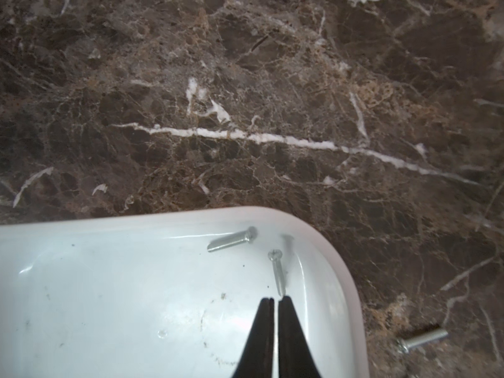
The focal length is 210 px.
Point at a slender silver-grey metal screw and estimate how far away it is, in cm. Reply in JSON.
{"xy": [437, 334], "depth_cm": 14.6}
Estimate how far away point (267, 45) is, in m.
0.166
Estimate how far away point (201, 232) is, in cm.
15.7
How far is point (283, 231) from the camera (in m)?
0.156
